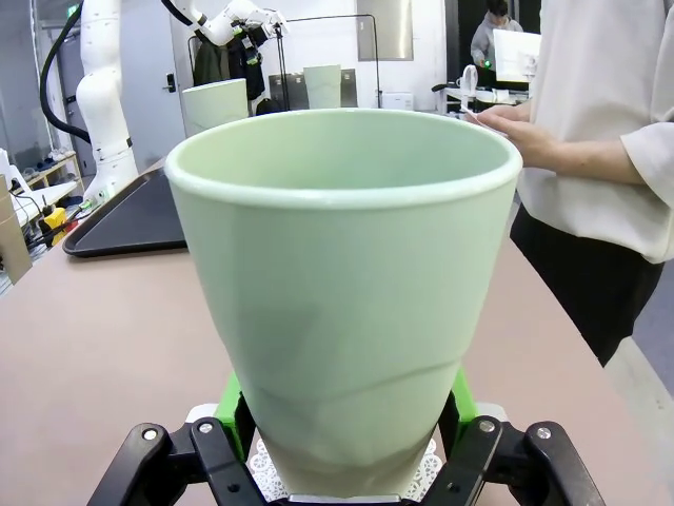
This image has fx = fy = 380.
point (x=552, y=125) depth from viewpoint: 19.0 inches
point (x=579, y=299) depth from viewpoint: 20.5 inches
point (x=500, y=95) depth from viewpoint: 100.6 inches
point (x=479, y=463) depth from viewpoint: 3.1 inches
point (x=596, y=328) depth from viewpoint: 20.4 inches
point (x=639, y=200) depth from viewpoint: 14.9 inches
